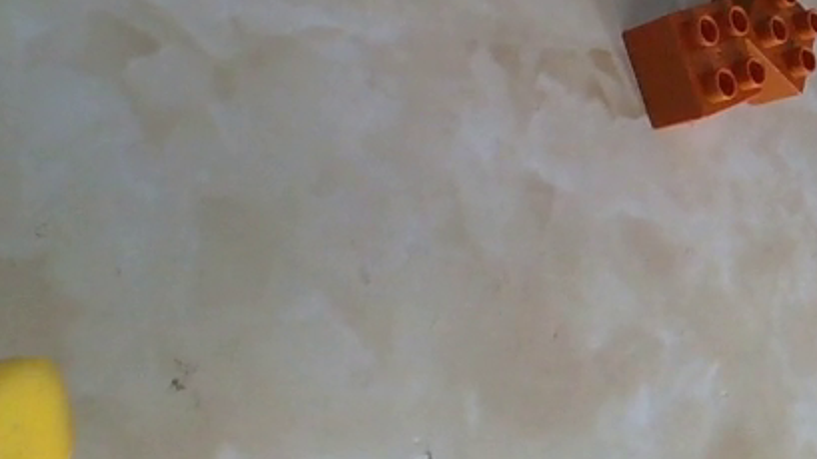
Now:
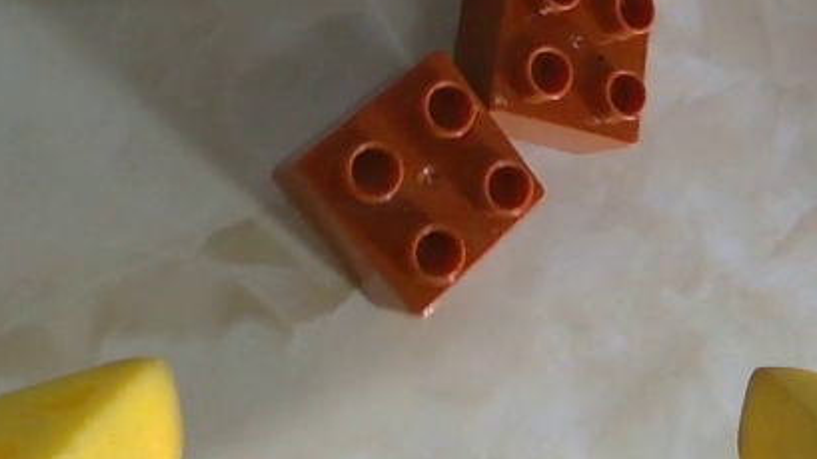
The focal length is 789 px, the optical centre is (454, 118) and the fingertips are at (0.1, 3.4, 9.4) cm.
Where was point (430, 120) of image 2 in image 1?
[731, 21]
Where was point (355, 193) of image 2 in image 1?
[699, 35]
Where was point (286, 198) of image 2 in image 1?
[626, 50]
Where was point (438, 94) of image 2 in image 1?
[735, 12]
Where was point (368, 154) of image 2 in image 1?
[706, 21]
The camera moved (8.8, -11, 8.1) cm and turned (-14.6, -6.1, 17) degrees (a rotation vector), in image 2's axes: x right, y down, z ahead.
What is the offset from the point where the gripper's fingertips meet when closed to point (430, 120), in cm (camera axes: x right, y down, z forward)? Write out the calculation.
Same point in image 1: (731, 21)
Lens distortion: small
Without the rotation = (731, 21) rotated by (14.6, 6.1, -17) degrees = (778, -305)
Shift in y = -305 - 120 = -425 px
Pixels from centre = -305 - 118 = -423 px
Depth = (focal length · move down - pixels from centre · move ahead) / shift = (789 · (-11) - (-423) · 8.1) / (-425) = (-8679 - (-3426.3)) / (-425) = -5252.7 / (-425) = 12.4 cm
Right of the camera = (x - centre x) · depth / focal length = (430 - 454) · 12.4 / 789 = -0.4 cm
Down from the camera = (y - centre y) · depth / focal length = (120 - 118) · 12.4 / 789 = 0.0 cm
From the fingertips = (right, down, depth) - fingertips = (-0.4, 0.0, 12.4) - (0.1, 3.4, 9.4) = (-0.5, -3.4, 3.0) cm
Between the fingers? no
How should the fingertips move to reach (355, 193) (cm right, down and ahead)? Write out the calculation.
Same point in image 1: (699, 35)
Lens distortion: small
Without the rotation = (699, 35) rotated by (14.6, 6.1, -17) degrees = (745, -276)
Shift in y = -276 - 193 = -469 px
Pixels from centre = -276 - 118 = -394 px
Depth = (focal length · move down - pixels from centre · move ahead) / shift = (789 · (-11) - (-394) · 8.1) / (-469) = (-8679 - (-3191.4)) / (-469) = -5487.6 / (-469) = 11.7 cm
Right of the camera = (x - centre x) · depth / focal length = (355 - 454) · 11.7 / 789 = -1.5 cm
Down from the camera = (y - centre y) · depth / focal length = (193 - 118) · 11.7 / 789 = 1.1 cm
From the fingertips = (right, down, depth) - fingertips = (-1.5, 1.1, 11.7) - (0.1, 3.4, 9.4) = (-1.6, -2.3, 2.3) cm
Between the fingers? no
